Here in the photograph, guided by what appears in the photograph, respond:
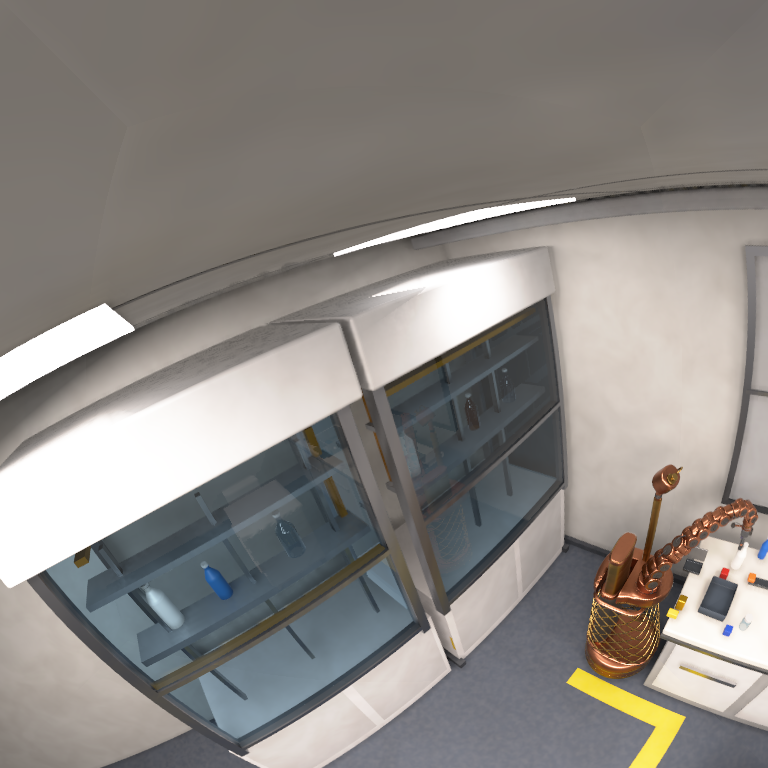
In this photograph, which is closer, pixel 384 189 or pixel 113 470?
pixel 384 189

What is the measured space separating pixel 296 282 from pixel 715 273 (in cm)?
252.0

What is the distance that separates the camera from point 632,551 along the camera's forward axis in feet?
5.649

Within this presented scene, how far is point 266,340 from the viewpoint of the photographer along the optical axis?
149.3 cm

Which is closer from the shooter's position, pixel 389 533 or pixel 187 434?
pixel 187 434

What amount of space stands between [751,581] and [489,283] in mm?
2336

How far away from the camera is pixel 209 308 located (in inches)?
79.14

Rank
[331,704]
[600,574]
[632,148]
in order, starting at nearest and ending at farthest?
[632,148]
[331,704]
[600,574]

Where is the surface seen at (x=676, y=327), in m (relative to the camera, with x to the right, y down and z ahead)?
(1.746, -0.337, 1.783)

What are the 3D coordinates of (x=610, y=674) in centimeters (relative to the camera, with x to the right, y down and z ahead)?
(158.2, 202.9, 176.6)

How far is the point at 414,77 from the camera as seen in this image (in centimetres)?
8.8

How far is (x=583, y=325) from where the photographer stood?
232.4 cm

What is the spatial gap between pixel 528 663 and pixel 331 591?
6.201 ft

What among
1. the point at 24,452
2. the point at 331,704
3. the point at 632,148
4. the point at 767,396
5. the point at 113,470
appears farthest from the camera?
the point at 331,704

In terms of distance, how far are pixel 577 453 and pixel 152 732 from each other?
4396mm

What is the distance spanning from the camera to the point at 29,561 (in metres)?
0.765

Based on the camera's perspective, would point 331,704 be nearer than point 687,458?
Yes

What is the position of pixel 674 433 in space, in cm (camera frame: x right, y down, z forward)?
(195.4, 33.3, 202.2)

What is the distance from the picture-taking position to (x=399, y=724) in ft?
6.541

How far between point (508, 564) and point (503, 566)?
67 millimetres

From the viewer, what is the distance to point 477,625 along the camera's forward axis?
242.7cm

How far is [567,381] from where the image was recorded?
261.8cm

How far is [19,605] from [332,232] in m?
2.891
